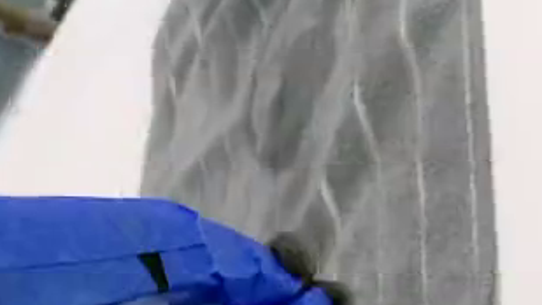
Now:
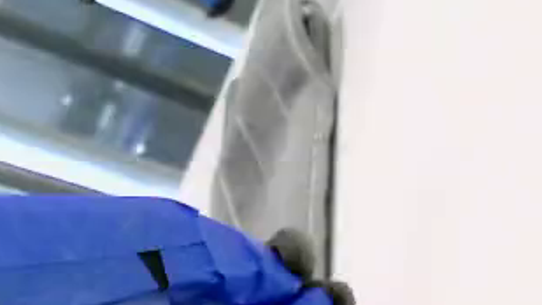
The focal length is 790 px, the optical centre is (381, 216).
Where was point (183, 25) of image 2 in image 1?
out of view
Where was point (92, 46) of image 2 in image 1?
out of view
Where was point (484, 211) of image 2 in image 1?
out of view
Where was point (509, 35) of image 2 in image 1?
out of view
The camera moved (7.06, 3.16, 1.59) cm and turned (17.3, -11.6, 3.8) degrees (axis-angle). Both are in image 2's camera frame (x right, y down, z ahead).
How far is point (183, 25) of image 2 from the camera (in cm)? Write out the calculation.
Same point in image 1: out of view, so can't triangulate
Depth ≈ 275.0 cm
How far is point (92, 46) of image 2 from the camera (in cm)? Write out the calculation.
Same point in image 1: out of view, so can't triangulate
Depth ≈ 261.2 cm
